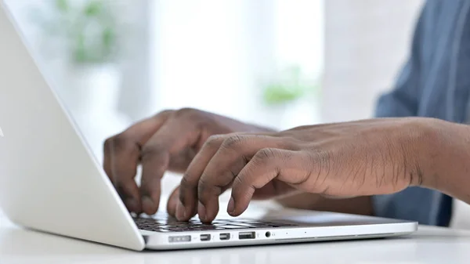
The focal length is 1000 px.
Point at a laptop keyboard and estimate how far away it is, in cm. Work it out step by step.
Position in the image: (199, 226)
Edge pixels: (136, 224), (296, 226)
Apparent size = √((296 − 136)² + (226 − 224)²) = 160 px
Real size ≈ 12.5 cm
Depth = focal length × real size / apparent size = 1000 × 12.5 / 160 = 78.1 cm
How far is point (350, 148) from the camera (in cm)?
80.9
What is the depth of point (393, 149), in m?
0.824
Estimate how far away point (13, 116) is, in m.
0.711
